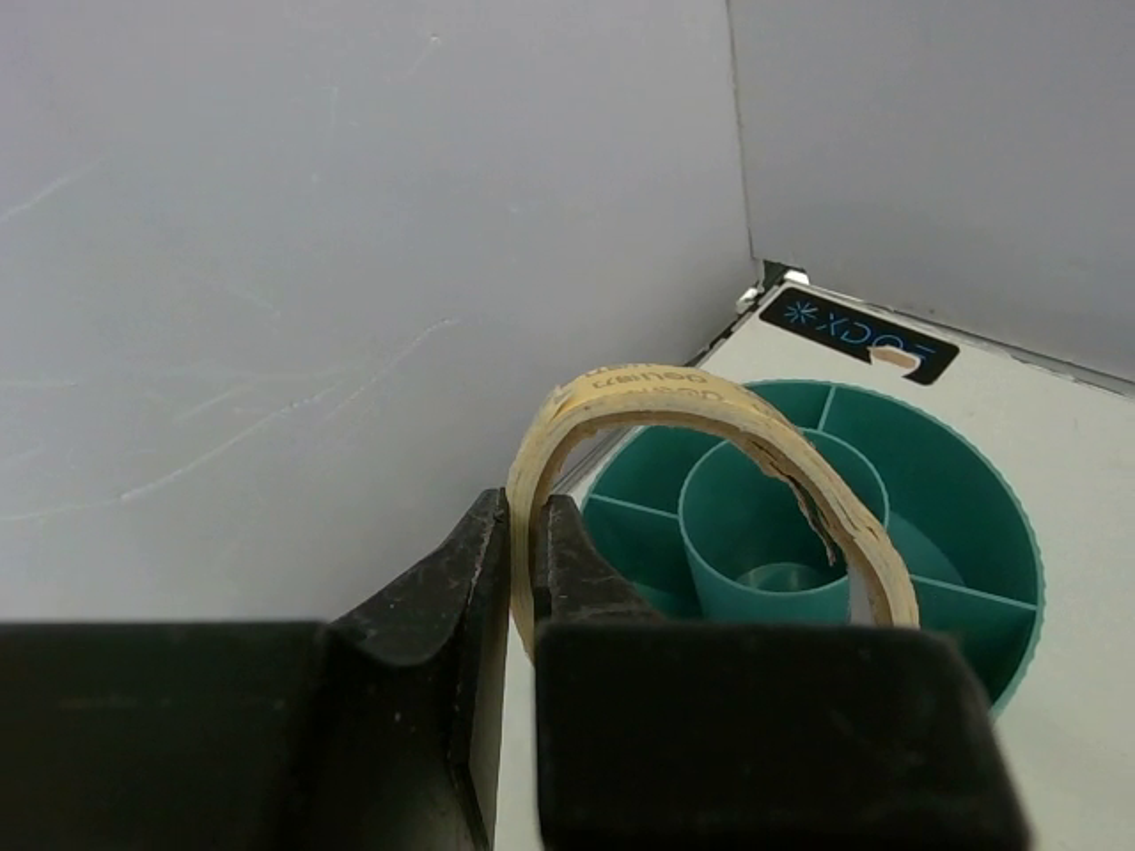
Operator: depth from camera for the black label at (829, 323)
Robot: 41.4cm
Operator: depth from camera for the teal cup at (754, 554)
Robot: 27.7cm
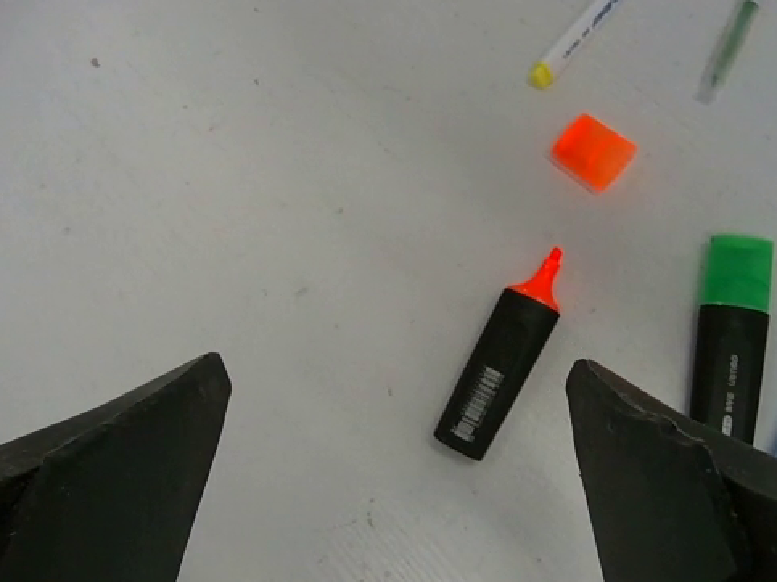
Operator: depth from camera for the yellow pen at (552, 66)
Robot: 31.1cm
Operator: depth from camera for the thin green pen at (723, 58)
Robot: 30.1cm
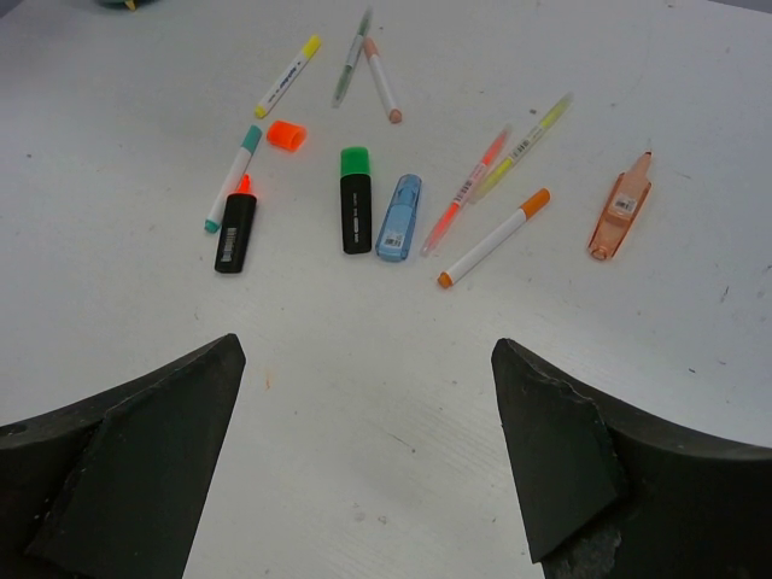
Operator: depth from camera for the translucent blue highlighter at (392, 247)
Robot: 38.3cm
